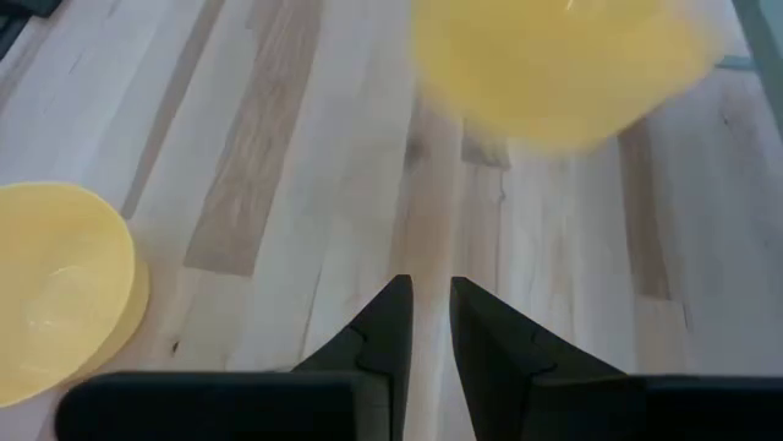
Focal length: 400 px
How far must the jaws travel forward to reach the level of the yellow bowl at (75,275)?
0.128 m along the approach axis.

Relative to where the hand is now, is the yellow bowl at (75,275) left or right?
Left, that's it.

